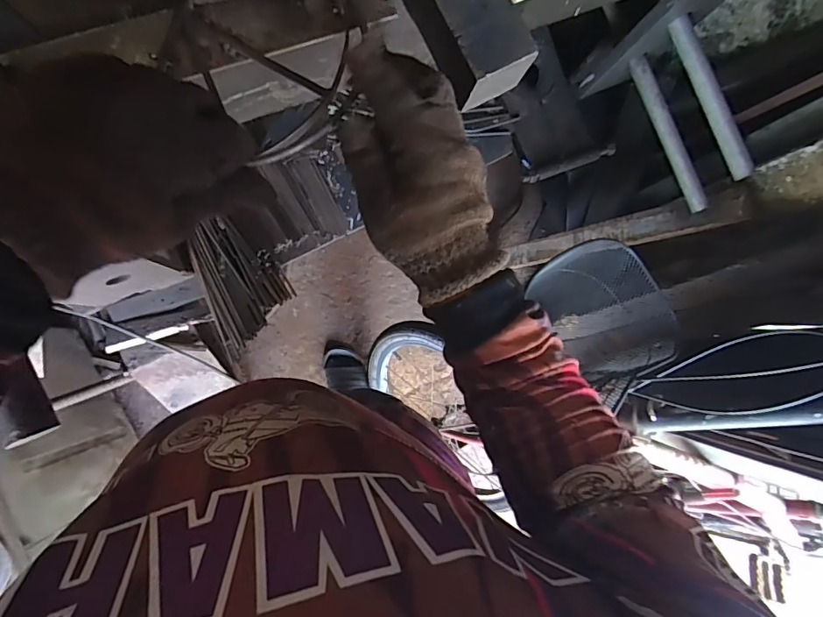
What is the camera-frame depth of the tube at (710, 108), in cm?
65.4
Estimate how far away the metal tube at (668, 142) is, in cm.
74.7
